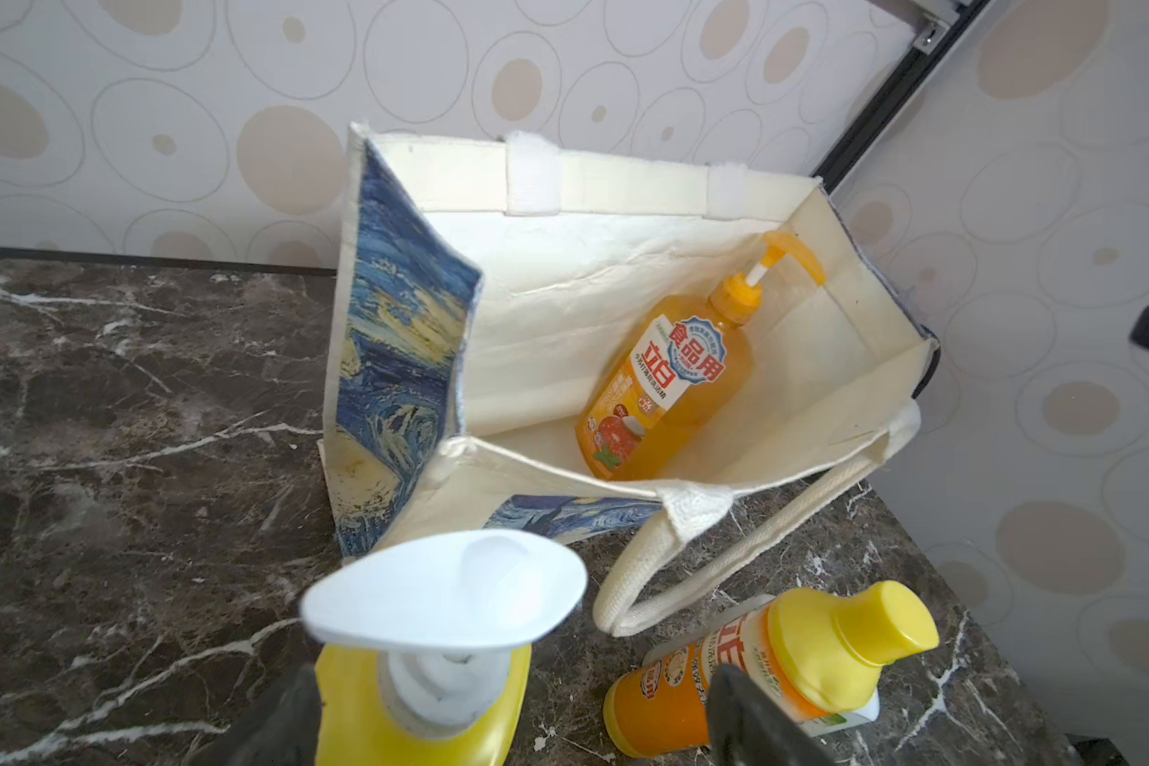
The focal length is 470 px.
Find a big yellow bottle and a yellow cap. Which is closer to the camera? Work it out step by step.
Big yellow bottle: pixel (684, 359), depth ≈ 38.9 cm
Yellow cap: pixel (835, 638), depth ≈ 21.7 cm
Depths: 21.7 < 38.9
Closer to the camera: yellow cap
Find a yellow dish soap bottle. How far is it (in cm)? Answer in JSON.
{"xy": [430, 618], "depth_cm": 8.8}
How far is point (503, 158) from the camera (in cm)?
23.4
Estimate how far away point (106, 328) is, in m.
0.419
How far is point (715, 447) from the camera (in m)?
0.455
